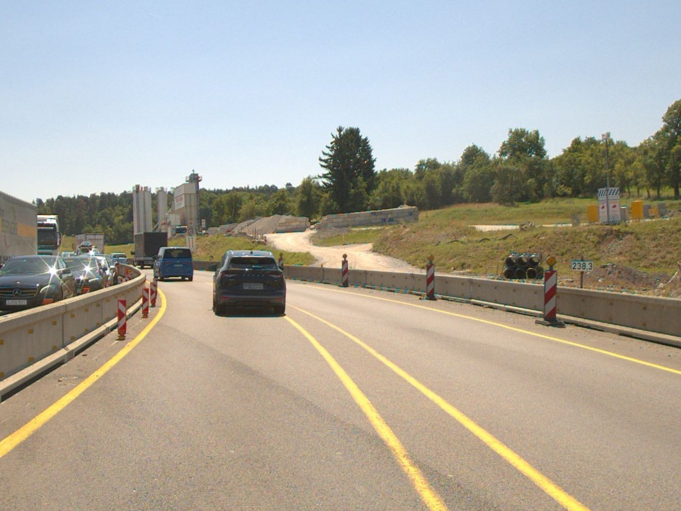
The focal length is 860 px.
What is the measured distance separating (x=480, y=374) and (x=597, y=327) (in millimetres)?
8366

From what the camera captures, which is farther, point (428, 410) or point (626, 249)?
point (626, 249)

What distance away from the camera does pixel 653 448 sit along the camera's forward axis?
23.2ft

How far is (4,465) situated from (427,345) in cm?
984

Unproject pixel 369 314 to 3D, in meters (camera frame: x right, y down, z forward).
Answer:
(0.72, 1.44, 22.15)

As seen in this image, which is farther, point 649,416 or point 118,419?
point 649,416

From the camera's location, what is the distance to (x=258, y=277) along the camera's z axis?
69.1 feet

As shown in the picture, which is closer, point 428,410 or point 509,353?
point 428,410

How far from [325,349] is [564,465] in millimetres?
7942

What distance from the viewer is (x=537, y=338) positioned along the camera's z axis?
1616cm

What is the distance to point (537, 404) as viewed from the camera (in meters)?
9.24

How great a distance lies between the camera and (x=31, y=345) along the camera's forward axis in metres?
10.4

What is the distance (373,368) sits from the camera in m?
11.8

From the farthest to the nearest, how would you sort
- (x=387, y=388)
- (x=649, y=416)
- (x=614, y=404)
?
(x=387, y=388)
(x=614, y=404)
(x=649, y=416)

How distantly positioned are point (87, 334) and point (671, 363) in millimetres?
9046

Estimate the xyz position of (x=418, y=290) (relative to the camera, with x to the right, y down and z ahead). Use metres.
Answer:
(2.92, 1.25, 32.95)

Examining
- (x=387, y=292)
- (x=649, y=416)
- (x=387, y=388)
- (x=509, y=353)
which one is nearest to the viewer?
(x=649, y=416)

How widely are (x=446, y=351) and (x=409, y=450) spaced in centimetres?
707

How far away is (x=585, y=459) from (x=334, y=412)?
2.56 m

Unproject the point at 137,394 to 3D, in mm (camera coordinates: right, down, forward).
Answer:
(-2233, 1460, 9426)

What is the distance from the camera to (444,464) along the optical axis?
6.42 m

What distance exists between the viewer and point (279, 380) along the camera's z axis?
34.3 ft

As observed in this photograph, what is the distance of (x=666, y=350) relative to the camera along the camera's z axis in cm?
1442
